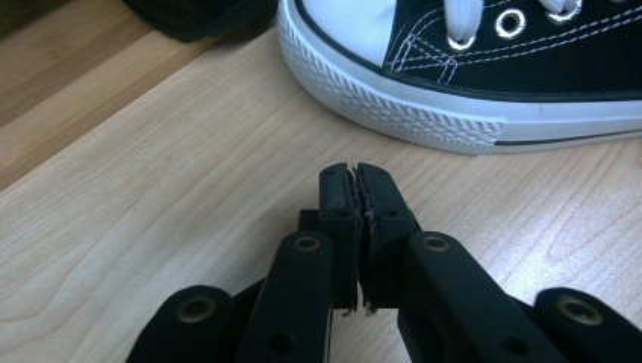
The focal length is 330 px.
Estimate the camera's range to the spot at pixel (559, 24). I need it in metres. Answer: About 0.108 m.
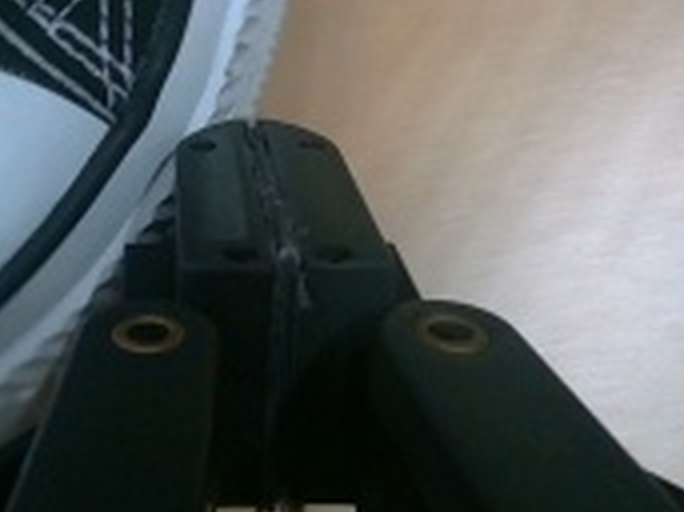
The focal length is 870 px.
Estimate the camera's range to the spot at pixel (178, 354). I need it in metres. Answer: About 0.071 m.
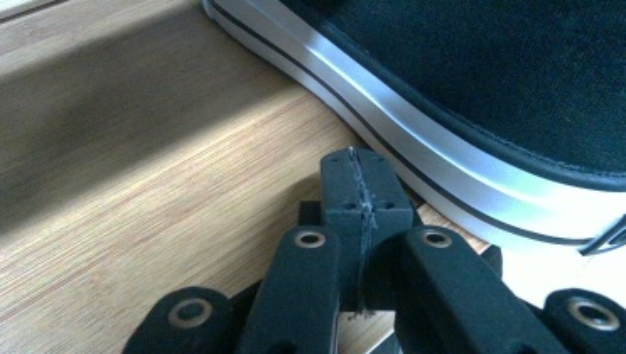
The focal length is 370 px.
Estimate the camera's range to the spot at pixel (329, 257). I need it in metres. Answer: About 0.066 m.
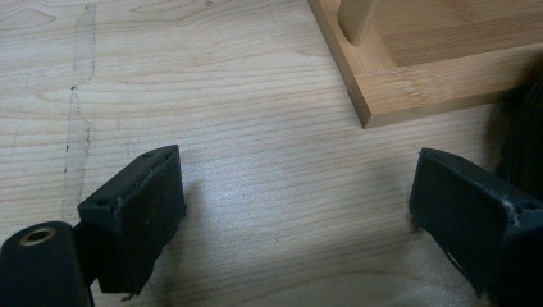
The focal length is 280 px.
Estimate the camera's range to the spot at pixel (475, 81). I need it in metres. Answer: About 0.113 m.
